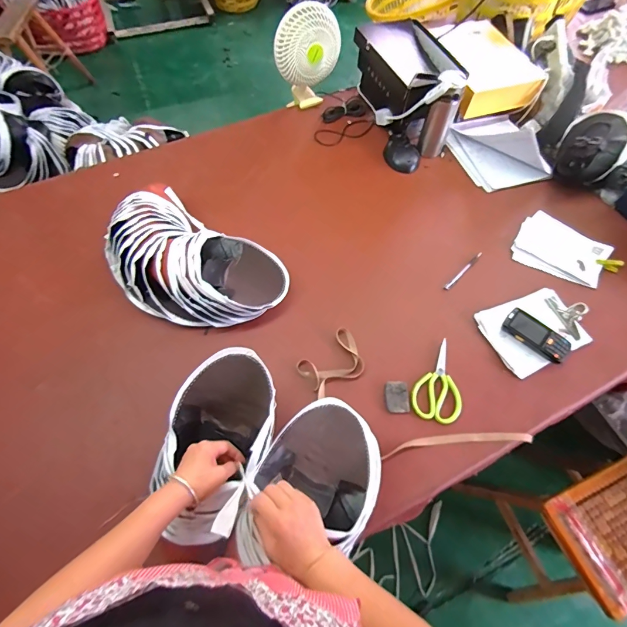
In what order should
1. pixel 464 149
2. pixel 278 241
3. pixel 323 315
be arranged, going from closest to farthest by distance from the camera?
1. pixel 323 315
2. pixel 278 241
3. pixel 464 149

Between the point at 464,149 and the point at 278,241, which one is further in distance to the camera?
the point at 464,149

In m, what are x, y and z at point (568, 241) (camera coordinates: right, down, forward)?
(0.701, -0.199, 0.994)

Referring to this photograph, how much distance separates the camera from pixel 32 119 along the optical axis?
55.37 inches

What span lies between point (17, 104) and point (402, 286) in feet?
5.48

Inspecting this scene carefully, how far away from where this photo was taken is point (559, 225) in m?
1.03

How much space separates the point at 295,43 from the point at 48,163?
3.459ft

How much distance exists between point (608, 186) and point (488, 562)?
1.29 m

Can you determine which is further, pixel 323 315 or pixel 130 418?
pixel 323 315

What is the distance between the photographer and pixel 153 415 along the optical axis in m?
0.76

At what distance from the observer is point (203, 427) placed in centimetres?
66.8

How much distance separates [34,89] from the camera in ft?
4.66

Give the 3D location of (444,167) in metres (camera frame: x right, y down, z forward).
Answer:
(0.416, -0.465, 1.147)

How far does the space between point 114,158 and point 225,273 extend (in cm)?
67.9

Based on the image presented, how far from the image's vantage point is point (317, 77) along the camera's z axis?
117.6cm

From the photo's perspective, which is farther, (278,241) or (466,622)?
(466,622)

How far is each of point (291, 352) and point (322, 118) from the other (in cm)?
86.3

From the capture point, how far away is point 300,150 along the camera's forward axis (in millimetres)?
1144

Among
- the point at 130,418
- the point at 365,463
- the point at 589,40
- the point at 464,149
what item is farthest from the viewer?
the point at 589,40

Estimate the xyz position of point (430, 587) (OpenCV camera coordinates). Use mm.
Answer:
(401, 940, 1238)

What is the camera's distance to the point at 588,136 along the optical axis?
1061mm

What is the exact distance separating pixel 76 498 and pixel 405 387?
2.305 ft

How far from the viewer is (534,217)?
104.2cm
